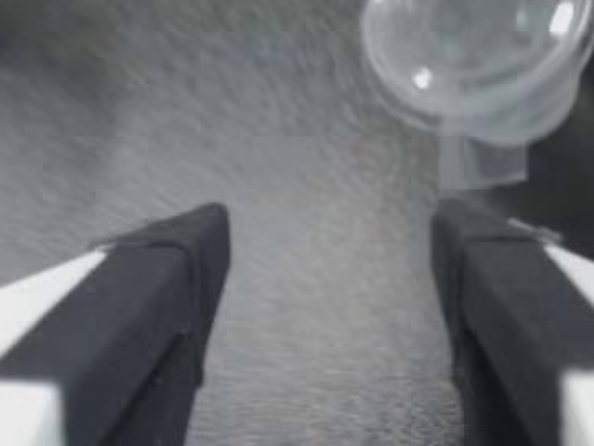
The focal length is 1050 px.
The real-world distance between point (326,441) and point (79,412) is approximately 144 millimeters.
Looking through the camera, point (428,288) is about 214 millimeters away.
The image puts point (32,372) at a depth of 71 millimeters.
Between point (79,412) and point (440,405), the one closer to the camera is point (79,412).
